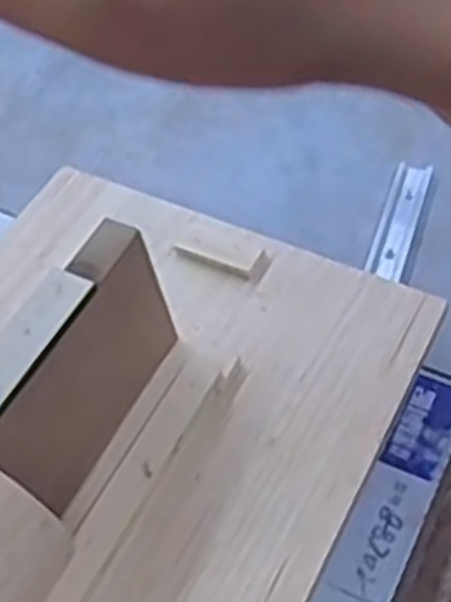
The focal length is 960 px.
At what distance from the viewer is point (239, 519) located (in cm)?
38.1

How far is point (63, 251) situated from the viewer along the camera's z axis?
46.7 centimetres

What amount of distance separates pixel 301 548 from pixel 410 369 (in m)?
0.087

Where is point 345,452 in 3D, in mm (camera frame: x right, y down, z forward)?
(48, 59, 387)

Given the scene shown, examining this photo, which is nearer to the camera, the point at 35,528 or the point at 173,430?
the point at 35,528

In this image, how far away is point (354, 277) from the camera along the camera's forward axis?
43.3 cm

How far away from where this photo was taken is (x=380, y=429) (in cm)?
39.1

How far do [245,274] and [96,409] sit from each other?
9.3 cm

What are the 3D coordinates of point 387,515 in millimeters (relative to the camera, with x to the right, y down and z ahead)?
(67, 86, 403)

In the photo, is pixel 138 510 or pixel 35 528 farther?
pixel 138 510

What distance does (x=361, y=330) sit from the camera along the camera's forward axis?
1.360 ft

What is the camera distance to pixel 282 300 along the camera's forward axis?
43.0 centimetres

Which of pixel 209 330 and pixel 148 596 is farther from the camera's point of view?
pixel 209 330

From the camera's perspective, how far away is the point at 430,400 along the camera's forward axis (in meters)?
0.428

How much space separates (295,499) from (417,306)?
101mm

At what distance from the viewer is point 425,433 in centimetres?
42.0

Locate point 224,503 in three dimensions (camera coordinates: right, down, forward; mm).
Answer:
(1, 76, 385)

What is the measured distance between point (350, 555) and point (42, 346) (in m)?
0.154

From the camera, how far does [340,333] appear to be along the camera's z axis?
0.415 meters

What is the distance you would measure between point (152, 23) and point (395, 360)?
26.3cm

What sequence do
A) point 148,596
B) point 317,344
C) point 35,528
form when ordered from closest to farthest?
1. point 35,528
2. point 148,596
3. point 317,344

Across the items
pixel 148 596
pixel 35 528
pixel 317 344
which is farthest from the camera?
pixel 317 344
